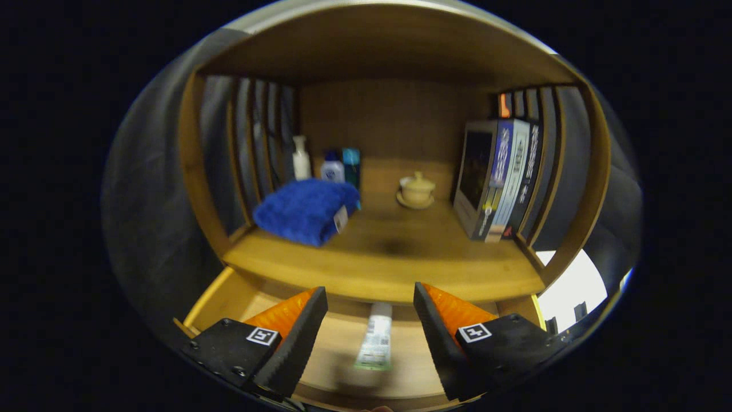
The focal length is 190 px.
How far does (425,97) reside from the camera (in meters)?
0.397

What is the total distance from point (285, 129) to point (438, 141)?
42.6 cm

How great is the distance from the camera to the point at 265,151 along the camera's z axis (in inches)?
14.81

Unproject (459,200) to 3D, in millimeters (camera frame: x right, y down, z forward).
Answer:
(217, -36, 424)

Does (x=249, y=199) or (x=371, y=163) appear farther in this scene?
(x=371, y=163)

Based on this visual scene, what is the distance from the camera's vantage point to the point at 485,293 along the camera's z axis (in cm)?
21.1

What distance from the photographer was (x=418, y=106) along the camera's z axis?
1.360ft

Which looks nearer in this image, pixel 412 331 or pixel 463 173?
pixel 412 331

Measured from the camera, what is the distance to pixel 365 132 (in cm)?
47.9

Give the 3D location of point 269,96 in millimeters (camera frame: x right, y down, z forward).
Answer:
(-249, -328, 318)

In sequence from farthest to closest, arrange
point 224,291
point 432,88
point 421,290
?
point 432,88 → point 224,291 → point 421,290

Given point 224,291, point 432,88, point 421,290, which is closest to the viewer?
point 421,290

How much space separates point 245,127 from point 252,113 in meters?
0.042

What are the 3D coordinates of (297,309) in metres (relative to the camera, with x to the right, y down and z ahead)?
(-0.049, 0.074, 0.103)

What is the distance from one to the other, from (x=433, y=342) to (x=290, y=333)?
7.9 centimetres

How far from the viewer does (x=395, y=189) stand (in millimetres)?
552

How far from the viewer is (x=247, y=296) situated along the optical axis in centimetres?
28.7

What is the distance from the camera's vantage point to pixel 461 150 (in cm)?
45.4

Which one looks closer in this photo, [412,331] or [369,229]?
[412,331]

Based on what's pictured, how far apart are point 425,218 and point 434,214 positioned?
1.35 inches

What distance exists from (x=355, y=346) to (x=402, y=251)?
206 millimetres

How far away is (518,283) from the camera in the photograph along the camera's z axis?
212 millimetres

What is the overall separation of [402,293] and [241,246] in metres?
0.314
